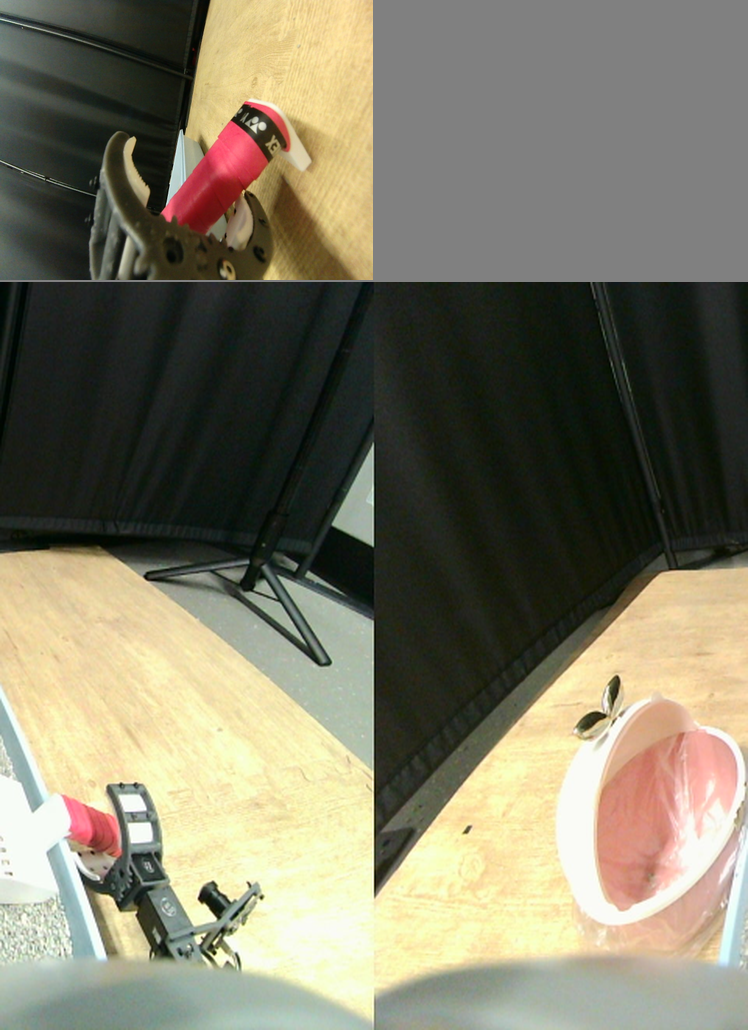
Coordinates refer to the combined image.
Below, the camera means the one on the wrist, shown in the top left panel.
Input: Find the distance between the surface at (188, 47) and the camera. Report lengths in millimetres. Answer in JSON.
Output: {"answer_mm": 688}
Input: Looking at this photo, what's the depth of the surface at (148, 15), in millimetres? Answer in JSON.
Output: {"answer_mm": 651}
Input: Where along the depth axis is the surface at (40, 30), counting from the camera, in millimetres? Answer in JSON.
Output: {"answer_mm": 641}
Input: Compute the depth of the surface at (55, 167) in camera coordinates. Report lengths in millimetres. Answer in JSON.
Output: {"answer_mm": 744}
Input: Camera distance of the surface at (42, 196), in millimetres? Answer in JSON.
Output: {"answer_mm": 716}
